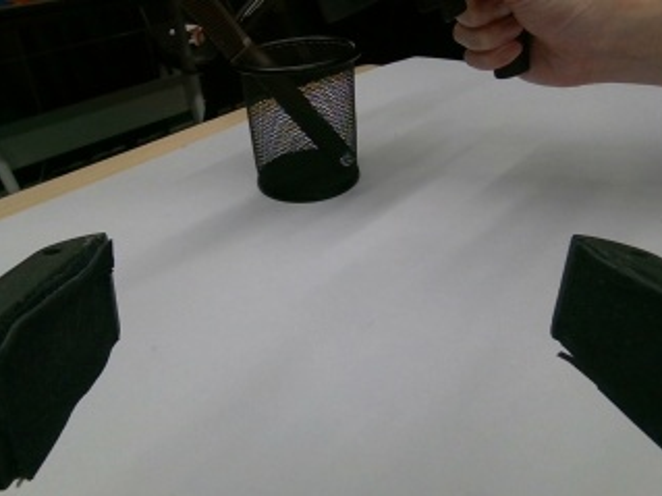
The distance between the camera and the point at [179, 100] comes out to 166.3 centimeters.
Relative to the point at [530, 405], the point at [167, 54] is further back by 169.6 centimeters.
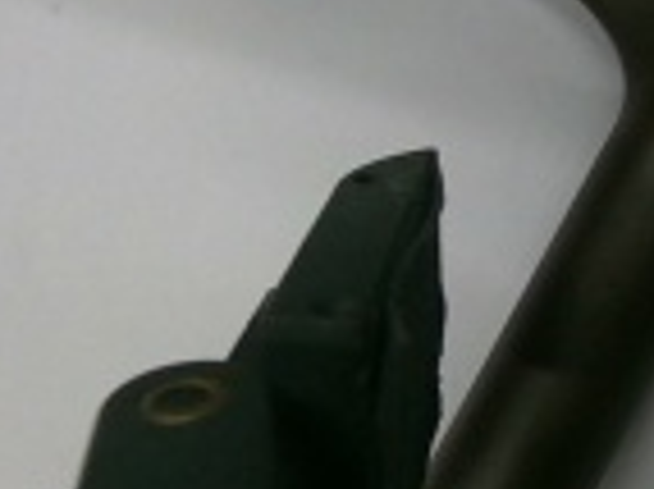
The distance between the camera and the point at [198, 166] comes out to 15.5 centimeters.
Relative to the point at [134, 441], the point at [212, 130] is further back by 8.5 centimeters.
